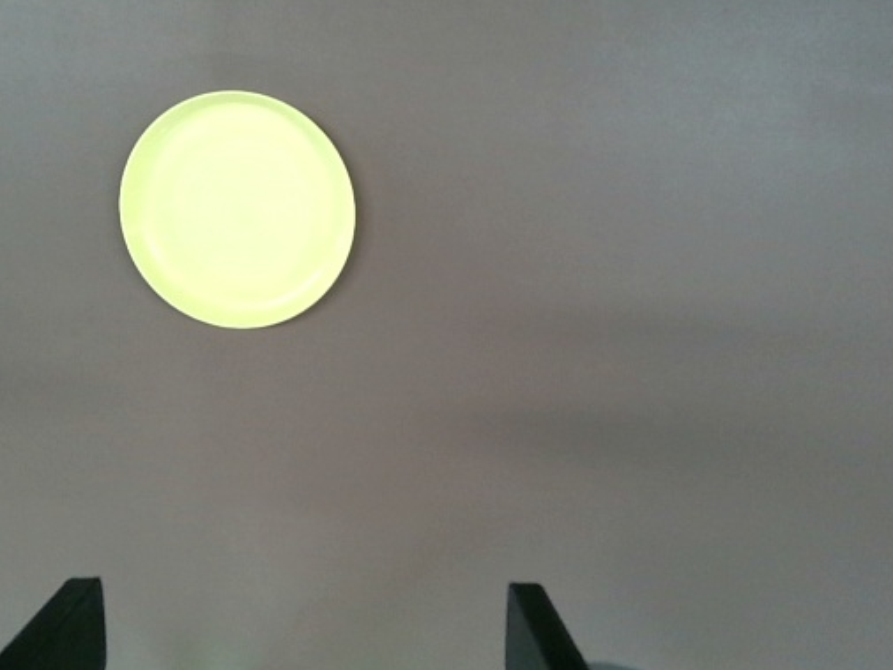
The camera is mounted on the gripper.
need to line up on the yellow plate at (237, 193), how much each way
Answer in a sentence.
To face the yellow plate head-on, the hand should translate 8.1 centimetres left and 14.0 centimetres up.
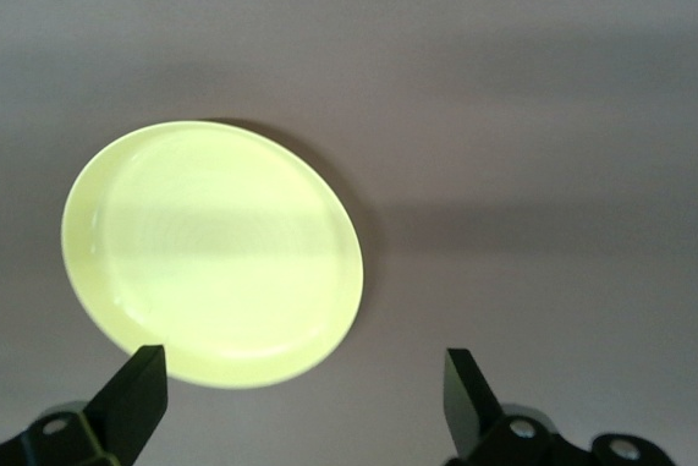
need to line up on the yellow plate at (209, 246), how much each way
Answer in a sentence.
To face the yellow plate head-on, the hand should translate 7.1 centimetres left and 0.7 centimetres up.
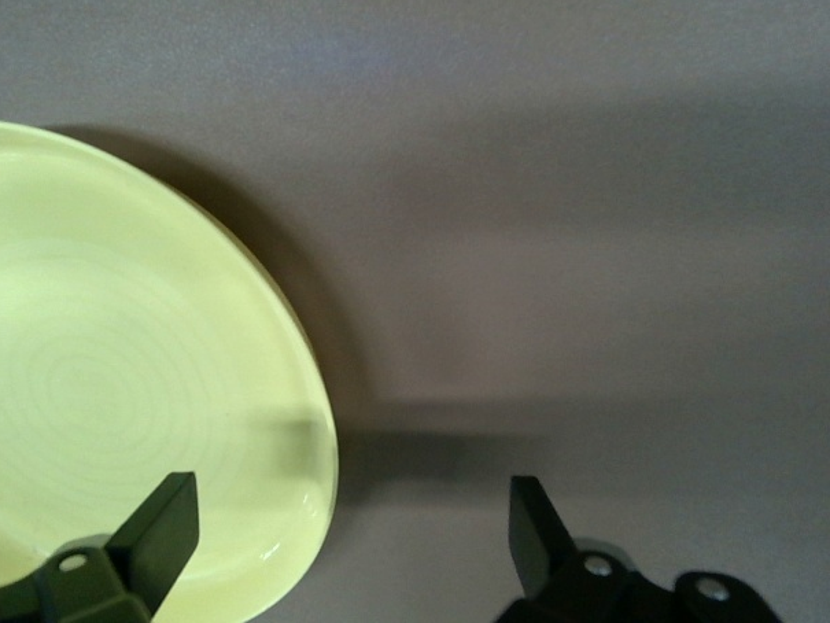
need to line up on the yellow plate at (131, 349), how much each way
Answer in a sentence.
To face the yellow plate head-on, the hand should translate 7.2 centimetres left and 4.2 centimetres up.
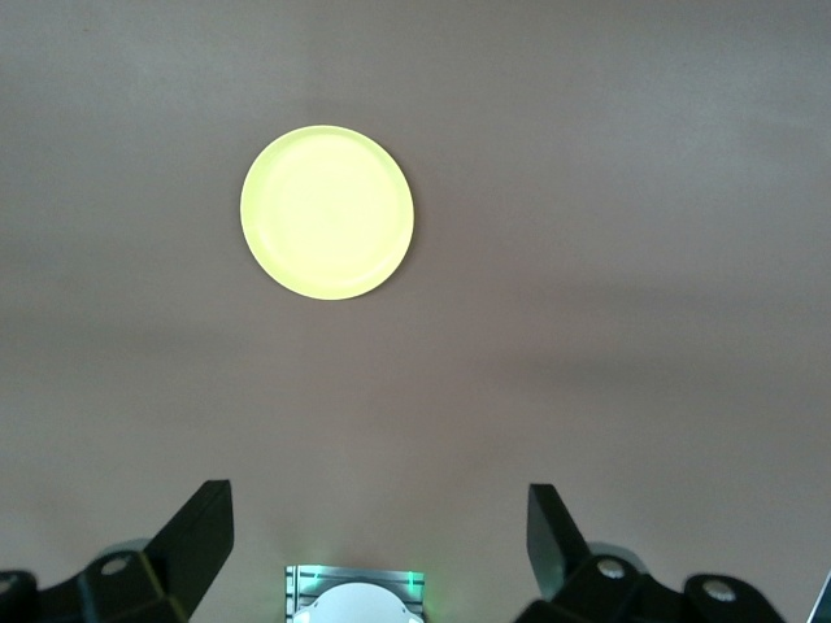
need to line up on the yellow plate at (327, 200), how much each way
Answer in a sentence.
To face the yellow plate head-on, the hand should translate 8.4 centimetres left and 13.7 centimetres up.
